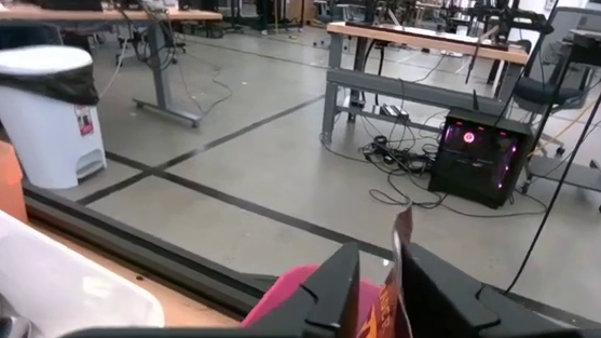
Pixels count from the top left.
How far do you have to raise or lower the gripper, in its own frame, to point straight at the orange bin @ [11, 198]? 2.8 centimetres down
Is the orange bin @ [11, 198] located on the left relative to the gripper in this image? yes
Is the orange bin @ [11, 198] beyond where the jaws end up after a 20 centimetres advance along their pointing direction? no
